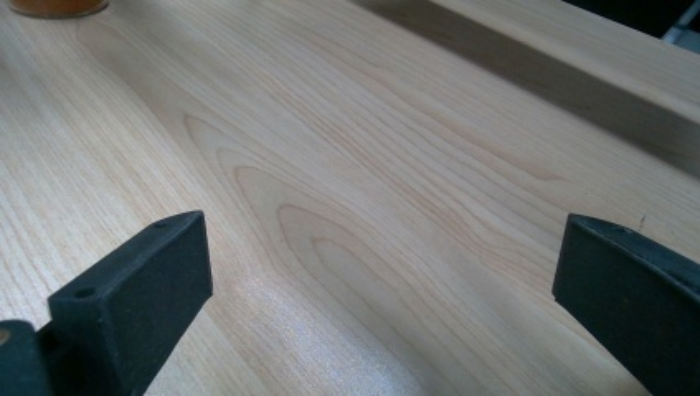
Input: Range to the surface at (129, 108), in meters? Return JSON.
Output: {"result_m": 0.261}
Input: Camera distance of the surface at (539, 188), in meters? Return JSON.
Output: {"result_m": 0.274}
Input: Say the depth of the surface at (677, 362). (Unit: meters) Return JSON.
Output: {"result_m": 0.061}
